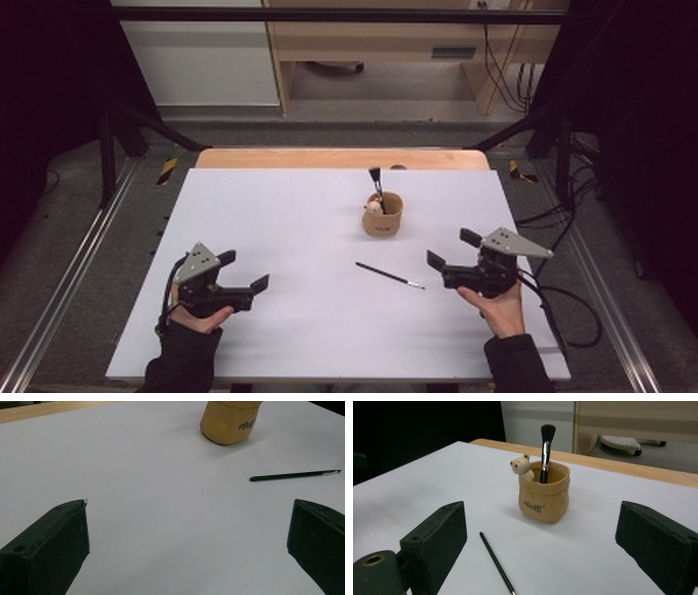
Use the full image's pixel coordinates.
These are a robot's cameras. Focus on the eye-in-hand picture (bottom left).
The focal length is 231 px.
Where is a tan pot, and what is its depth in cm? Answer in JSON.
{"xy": [232, 412], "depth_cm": 31.6}
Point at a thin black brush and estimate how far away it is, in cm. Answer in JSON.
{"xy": [294, 475], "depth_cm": 31.0}
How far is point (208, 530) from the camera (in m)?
0.232
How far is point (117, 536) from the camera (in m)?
0.216
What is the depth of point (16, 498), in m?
0.237
